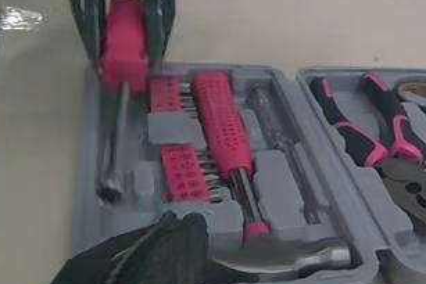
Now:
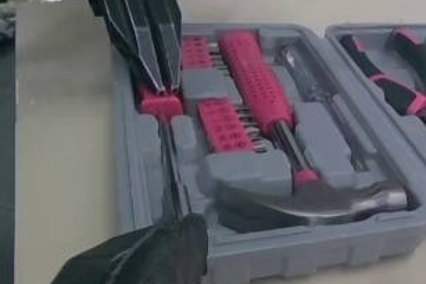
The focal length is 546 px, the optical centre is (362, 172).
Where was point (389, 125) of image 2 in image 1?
[344, 177]
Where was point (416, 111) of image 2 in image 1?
[374, 162]
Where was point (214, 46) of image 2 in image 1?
[186, 86]
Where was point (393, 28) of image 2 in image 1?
[364, 72]
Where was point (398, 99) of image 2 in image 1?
[358, 148]
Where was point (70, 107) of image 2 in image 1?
[38, 145]
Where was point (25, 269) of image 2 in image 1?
out of view
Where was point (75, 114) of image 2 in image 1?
[43, 152]
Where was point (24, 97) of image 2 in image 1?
out of view
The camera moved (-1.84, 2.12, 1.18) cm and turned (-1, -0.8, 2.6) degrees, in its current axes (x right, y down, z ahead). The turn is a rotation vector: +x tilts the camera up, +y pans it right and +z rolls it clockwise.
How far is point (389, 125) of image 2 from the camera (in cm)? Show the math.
Match in image 1: (344, 177)
Lens distortion: small
Corrected for the turn = (344, 177) rotated by (1, 0.8, -2.6) degrees = (352, 168)
Shift in y = 168 - 125 = 43 px
Pixels from centre = 168 - 172 = -4 px
Depth = (focal length * move down - pixels from centre * move ahead) / shift = (546 * 2.12 - (-4) * 1.18) / 43 = (1157.52 - (-4.72)) / 43 = 1162.24 / 43 = 27.0 cm
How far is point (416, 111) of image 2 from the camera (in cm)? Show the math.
Match in image 1: (374, 162)
Lens distortion: small
Corrected for the turn = (374, 162) rotated by (1, 0.8, -2.6) degrees = (381, 152)
Shift in y = 152 - 111 = 41 px
Pixels from centre = 152 - 172 = -20 px
Depth = (focal length * move down - pixels from centre * move ahead) / shift = (546 * 2.12 - (-20) * 1.18) / 41 = (1157.52 - (-23.6)) / 41 = 1181.12 / 41 = 28.8 cm
